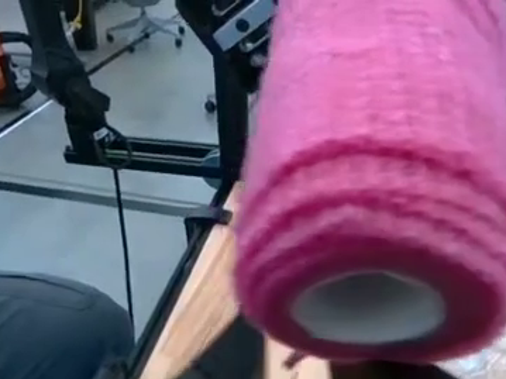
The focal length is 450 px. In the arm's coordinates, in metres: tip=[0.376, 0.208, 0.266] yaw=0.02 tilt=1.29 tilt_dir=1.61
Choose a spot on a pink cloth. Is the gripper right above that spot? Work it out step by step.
Pink cloth: at (346, 155)
Spot straight below the gripper: below the image
Error right in the image ~ 0.005 m
Error up in the image ~ -0.023 m, after correcting for the viewing angle (in raw pixels, the point is above the landing spot)
Image right, in the arm's axes = (cos(yaw), sin(yaw)) = (cos(0.02), sin(0.02)) = (1.000, 0.020)
Image up, in the arm's axes = (-sin(yaw), cos(yaw)) = (-0.020, 1.000)
Move = error right * image right + error up * image up = 0.005 * (1.000, 0.020) + (-0.023) * (-0.020, 1.000) = (0.005, -0.023) m
Goal = tip + move = (0.376, 0.208) + (0.005, -0.023) = (0.381, 0.185) m
Distance to move = sqrt(0.005**2 + (-0.023)**2) = 0.024 m
Lined up (within 0.02 m)? 0.024 >= 0.02, so no
